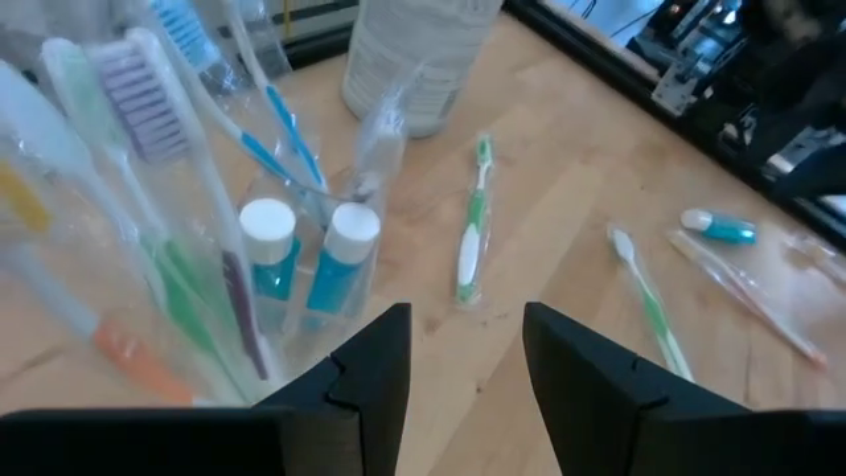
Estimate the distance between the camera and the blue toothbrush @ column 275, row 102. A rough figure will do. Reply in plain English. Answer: It's about 22 cm away.
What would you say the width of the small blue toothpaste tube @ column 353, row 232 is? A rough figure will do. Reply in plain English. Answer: Roughly 2 cm.
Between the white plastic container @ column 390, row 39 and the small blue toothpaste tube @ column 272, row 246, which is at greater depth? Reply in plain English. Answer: I'd go with the white plastic container.
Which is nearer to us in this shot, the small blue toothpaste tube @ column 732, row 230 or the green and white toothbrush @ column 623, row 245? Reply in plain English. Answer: The nearer one is the green and white toothbrush.
